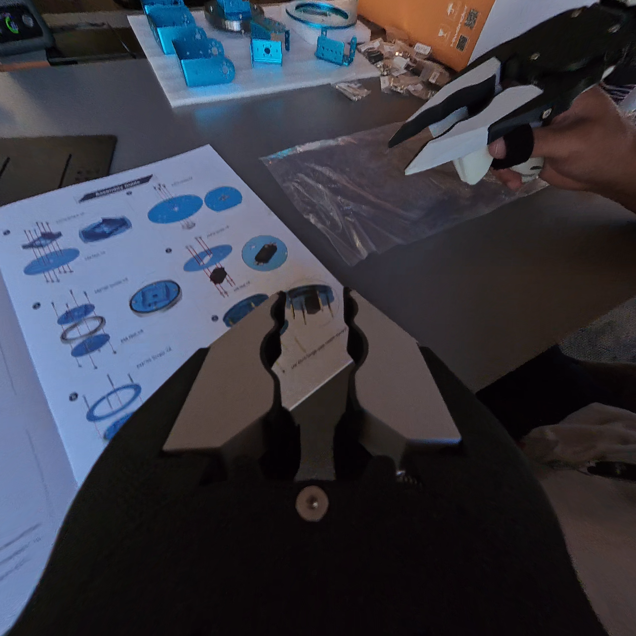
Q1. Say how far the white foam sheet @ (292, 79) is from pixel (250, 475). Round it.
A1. Approx. 49 centimetres.

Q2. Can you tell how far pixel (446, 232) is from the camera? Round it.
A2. Approx. 27 centimetres.

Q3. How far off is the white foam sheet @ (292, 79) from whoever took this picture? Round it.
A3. Approx. 38 centimetres.

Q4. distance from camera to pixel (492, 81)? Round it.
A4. Approx. 23 centimetres.

